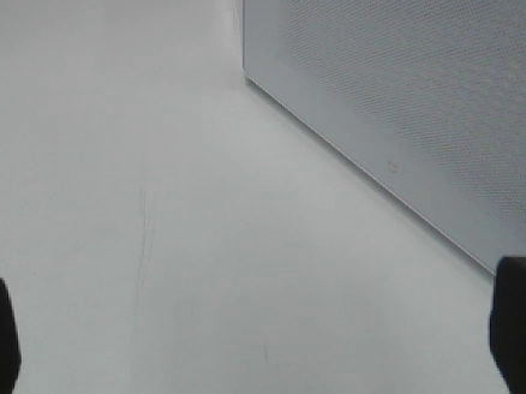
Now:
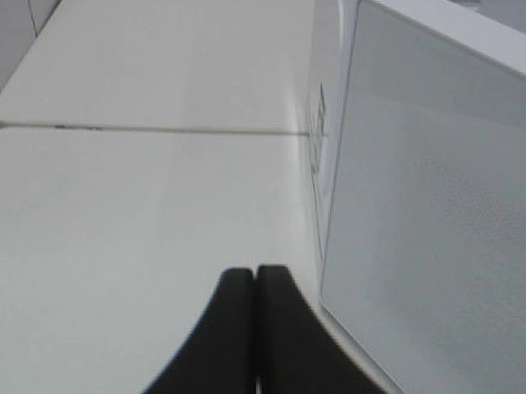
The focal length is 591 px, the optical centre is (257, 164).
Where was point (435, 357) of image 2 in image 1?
[327, 94]
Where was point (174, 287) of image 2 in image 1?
[122, 79]
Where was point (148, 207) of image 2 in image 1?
[92, 20]
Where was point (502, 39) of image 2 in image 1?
out of view
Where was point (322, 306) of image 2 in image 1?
[247, 79]
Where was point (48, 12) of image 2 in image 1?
out of view
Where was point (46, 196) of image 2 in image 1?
out of view
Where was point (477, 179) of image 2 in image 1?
out of view
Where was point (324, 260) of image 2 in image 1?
[244, 39]
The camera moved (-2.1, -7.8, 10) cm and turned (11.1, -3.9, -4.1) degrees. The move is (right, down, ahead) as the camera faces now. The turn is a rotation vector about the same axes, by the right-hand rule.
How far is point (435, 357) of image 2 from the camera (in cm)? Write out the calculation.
In image 1: (327, 94)
Lens distortion: small
Without the rotation = (327, 94) rotated by (-11.1, 3.9, 4.1) degrees = (369, 215)
Parallax in y = 215 - 357 = -142 px
Pixels from centre = 215 - 164 = 51 px
Depth = (focal length * move down - pixels from centre * move ahead) / parallax = (591 * (-7.8) - 51 * 10) / (-142) = (-4609.8 - 510) / (-142) = -5119.8 / (-142) = 36.1 cm
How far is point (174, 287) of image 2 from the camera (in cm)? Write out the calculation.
In image 1: (122, 79)
Lens distortion: small
Without the rotation = (122, 79) rotated by (-11.1, 3.9, 4.1) degrees = (167, 187)
Parallax in y = 187 - 287 = -100 px
Pixels from centre = 187 - 164 = 23 px
Depth = (focal length * move down - pixels from centre * move ahead) / parallax = (591 * (-7.8) - 23 * 10) / (-100) = (-4609.8 - 230) / (-100) = -4839.8 / (-100) = 48.4 cm
